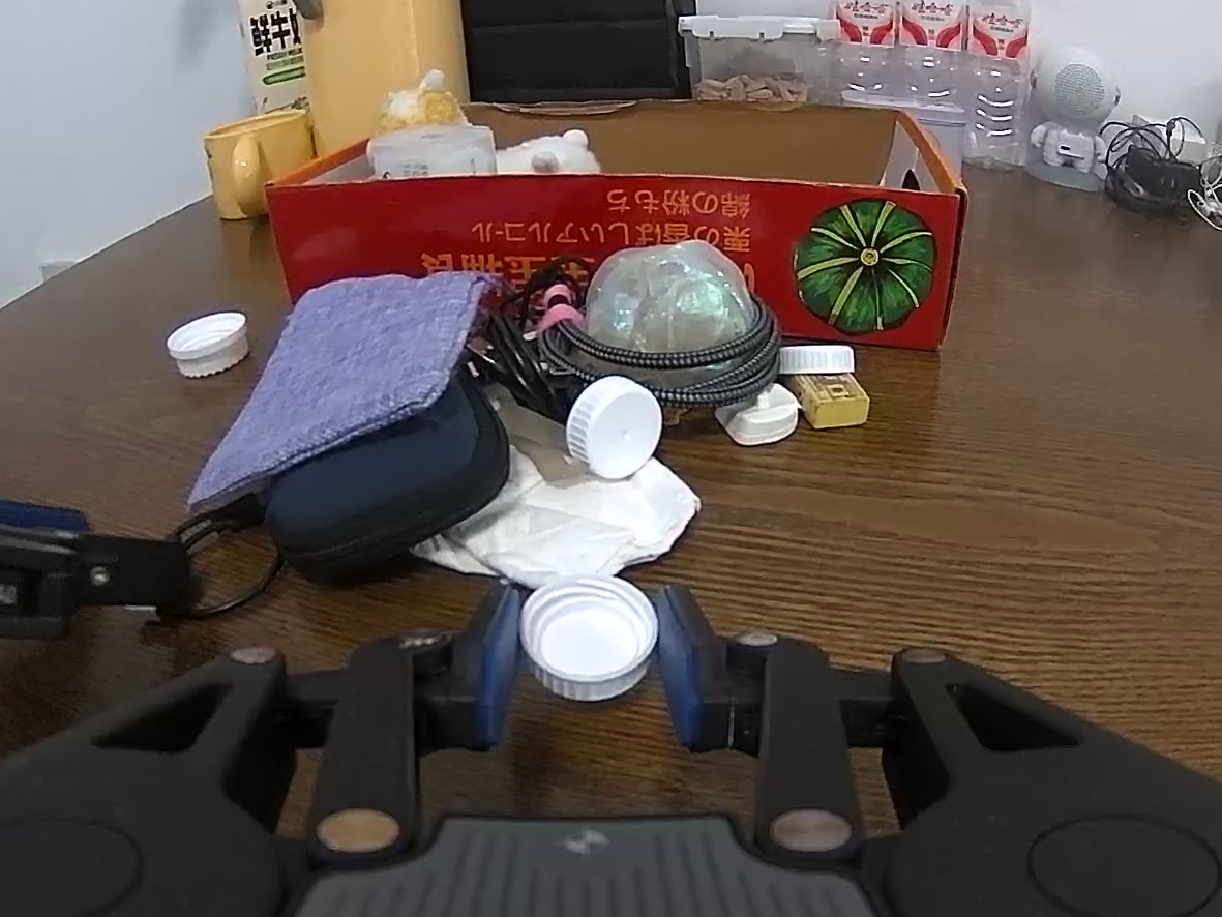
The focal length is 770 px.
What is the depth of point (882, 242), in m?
0.292
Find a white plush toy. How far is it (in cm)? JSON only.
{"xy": [548, 154], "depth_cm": 40.9}
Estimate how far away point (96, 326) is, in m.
0.421
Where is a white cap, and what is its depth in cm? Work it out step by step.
Position in the image: (613, 430)
Endpoints: (585, 463), (646, 388)
Apparent size = sqrt((646 - 585)^2 + (463 - 388)^2) = 97 px
True size: about 2.9 cm
Depth = focal length * true size / apparent size = 770 * 2.9 / 97 = 23.0 cm
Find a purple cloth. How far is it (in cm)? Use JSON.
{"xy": [365, 351], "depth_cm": 24.6}
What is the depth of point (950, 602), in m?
0.191
